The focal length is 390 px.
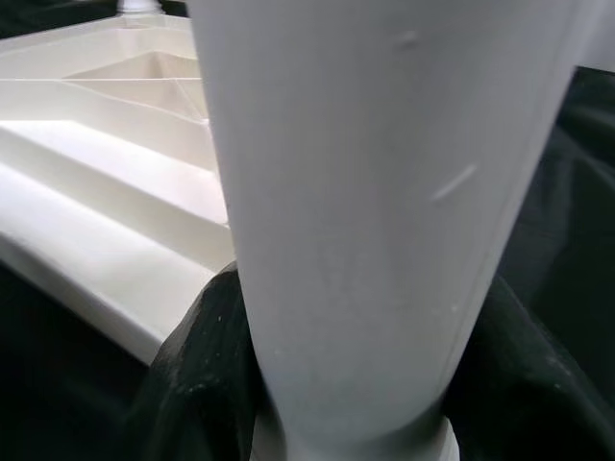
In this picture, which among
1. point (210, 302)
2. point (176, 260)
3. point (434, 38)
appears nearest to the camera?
point (434, 38)

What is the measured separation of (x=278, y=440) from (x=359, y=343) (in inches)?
1.05

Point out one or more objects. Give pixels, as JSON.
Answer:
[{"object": "tube", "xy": [385, 211]}]

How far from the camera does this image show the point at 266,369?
0.202 feet

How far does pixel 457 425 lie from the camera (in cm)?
6.2

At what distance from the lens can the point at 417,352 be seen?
0.178 ft

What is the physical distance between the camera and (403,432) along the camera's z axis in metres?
0.061

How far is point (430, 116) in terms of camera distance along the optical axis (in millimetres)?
50

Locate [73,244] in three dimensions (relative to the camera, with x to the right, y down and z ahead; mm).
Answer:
(-127, 10, 209)

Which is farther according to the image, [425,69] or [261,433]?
[261,433]

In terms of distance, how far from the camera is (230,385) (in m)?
0.054

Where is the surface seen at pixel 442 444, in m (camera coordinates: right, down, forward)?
(0.023, 0.038, 0.067)

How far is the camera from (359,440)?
0.060 metres

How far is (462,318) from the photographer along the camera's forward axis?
56mm

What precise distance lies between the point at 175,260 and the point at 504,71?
18.5 cm

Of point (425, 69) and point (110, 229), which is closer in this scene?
point (425, 69)

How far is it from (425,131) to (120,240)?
0.203 metres

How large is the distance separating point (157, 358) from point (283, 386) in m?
0.020
